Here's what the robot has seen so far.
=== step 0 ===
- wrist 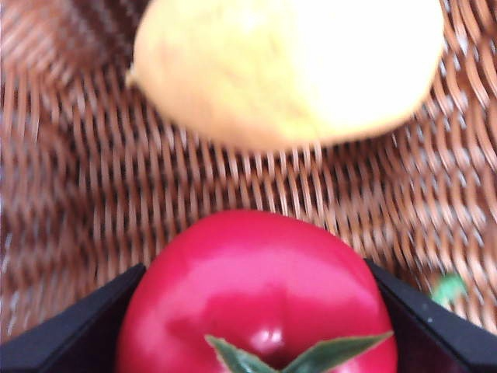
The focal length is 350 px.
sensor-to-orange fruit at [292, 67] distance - 0.089m
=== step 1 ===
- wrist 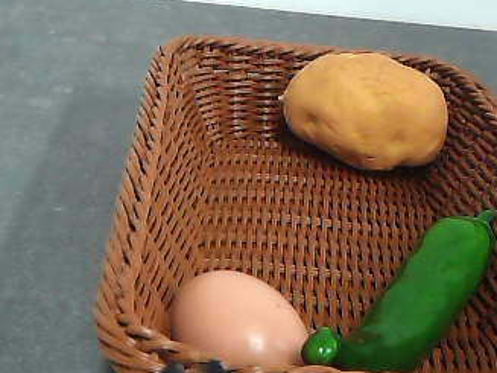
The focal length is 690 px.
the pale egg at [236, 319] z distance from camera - 0.248m
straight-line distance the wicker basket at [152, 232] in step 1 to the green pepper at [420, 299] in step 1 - 0.109m
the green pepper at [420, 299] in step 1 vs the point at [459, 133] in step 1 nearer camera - the green pepper at [420, 299] in step 1
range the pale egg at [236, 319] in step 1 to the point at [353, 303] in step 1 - 0.081m
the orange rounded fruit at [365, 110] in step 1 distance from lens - 0.381m
